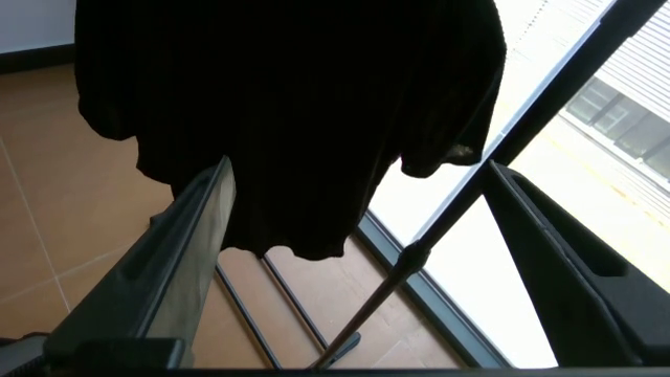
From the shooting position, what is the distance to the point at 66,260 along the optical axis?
1090mm

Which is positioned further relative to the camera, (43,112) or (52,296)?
(43,112)

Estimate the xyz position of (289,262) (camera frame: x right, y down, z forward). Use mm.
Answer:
(-157, 259, 1218)

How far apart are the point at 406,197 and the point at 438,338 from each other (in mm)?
528

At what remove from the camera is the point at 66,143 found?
4.441 feet

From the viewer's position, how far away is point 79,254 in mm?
1109

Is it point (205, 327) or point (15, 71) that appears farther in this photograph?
point (15, 71)

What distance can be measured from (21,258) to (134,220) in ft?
1.09

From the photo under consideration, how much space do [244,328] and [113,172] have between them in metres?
0.83

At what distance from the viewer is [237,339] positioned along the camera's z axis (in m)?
1.04

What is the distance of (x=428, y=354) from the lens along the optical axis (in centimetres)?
113.5

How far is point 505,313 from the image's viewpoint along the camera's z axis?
3.970 feet

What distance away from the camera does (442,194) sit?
1.21m

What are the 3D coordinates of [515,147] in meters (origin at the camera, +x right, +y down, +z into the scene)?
(0.147, -0.035, 0.270)

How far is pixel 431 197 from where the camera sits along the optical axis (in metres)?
1.26

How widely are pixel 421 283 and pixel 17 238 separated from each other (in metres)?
1.40

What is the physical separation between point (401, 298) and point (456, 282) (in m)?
0.24

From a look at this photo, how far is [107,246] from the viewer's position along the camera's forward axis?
1.15 meters

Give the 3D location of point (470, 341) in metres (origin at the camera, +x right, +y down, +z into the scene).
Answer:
(0.488, 0.536, 1.185)

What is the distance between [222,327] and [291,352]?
23.0cm
